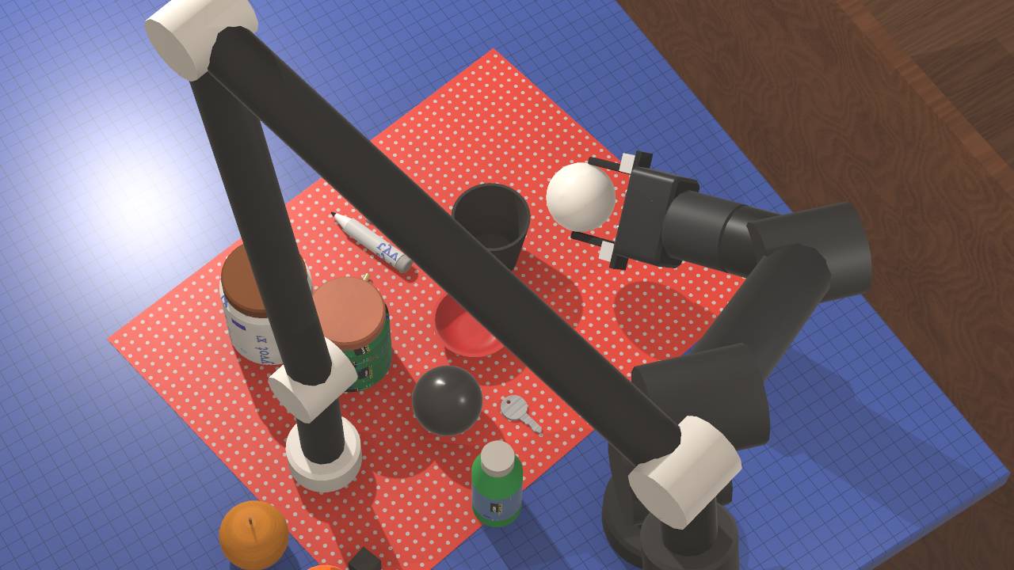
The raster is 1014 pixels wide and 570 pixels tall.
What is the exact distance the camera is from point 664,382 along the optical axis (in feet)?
5.37

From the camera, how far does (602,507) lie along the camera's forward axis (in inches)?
76.31

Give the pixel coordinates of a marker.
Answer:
(374, 243)

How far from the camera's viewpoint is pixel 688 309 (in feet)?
6.76

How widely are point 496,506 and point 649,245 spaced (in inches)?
10.88

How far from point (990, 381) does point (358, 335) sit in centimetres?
68.2

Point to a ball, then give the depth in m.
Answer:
(581, 197), 1.966 m

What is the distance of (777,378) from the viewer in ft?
6.65

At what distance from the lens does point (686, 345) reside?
204.1 centimetres

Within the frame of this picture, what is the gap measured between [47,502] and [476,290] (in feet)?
2.29

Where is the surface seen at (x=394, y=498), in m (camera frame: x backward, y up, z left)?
(-1.959, -0.199, 0.104)

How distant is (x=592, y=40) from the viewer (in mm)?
2217

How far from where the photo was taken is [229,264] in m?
1.96

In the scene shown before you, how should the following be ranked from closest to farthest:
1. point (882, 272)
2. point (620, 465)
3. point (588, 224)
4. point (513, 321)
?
point (513, 321)
point (620, 465)
point (588, 224)
point (882, 272)

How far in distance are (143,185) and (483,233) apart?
1.143ft

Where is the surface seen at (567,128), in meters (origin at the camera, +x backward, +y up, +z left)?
(-2.162, 0.161, -0.062)

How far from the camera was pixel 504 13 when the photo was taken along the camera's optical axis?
2233 mm

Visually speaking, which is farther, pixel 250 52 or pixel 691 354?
pixel 691 354

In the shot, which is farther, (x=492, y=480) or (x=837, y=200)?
(x=837, y=200)
